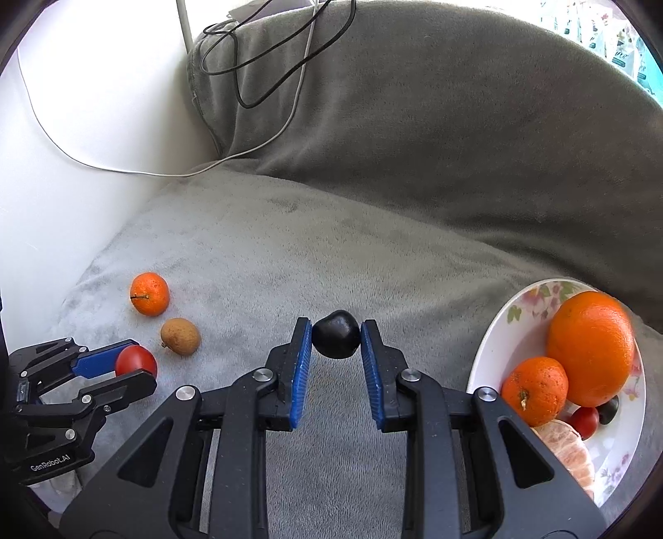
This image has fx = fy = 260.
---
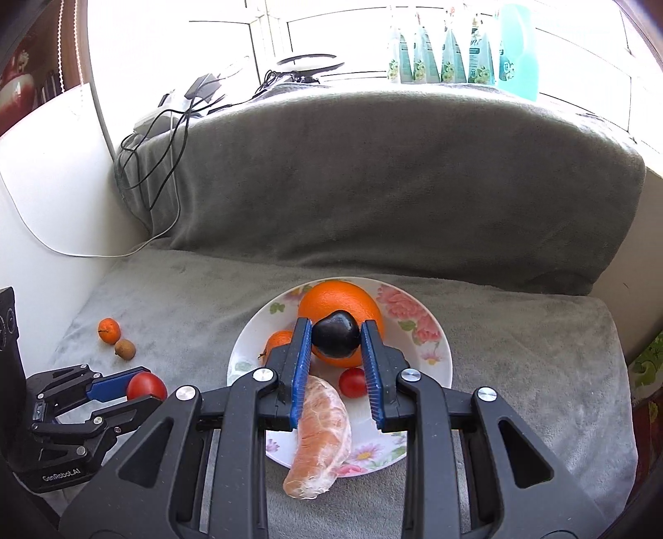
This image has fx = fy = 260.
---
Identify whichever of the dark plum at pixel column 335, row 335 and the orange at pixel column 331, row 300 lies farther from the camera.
the orange

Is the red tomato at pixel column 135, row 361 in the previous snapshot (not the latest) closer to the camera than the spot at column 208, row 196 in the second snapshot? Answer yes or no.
yes

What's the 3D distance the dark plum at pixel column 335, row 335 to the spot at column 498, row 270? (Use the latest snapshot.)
23.1cm

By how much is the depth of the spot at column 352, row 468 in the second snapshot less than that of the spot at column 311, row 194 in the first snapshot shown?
12.8cm

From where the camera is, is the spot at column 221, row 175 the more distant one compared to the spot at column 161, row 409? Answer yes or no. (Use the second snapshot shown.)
yes

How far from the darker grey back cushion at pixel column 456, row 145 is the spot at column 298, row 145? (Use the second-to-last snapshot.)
17.1cm

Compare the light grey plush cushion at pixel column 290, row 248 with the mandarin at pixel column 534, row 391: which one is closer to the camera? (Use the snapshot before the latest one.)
the mandarin

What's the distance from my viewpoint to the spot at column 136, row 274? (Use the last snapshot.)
35.3cm

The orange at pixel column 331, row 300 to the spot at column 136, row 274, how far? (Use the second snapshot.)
38.5cm

